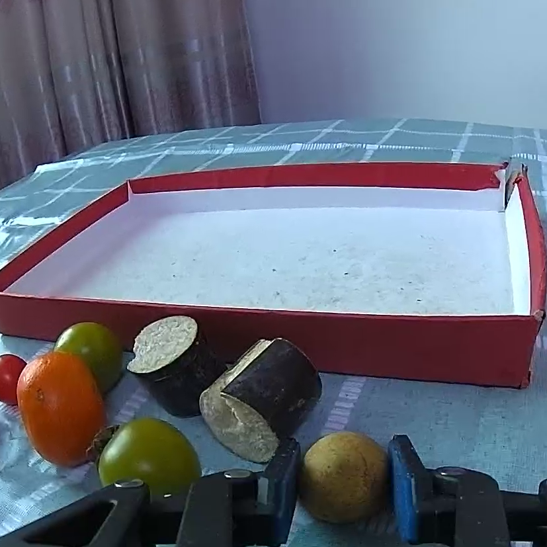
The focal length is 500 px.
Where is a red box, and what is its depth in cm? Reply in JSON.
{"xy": [427, 299], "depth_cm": 25.2}
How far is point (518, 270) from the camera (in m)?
0.255
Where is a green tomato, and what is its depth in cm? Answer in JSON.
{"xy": [151, 451], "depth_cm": 14.5}
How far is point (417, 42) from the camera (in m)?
1.031
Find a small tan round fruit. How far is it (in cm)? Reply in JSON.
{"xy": [342, 484], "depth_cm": 12.4}
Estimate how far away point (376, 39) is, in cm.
107.7
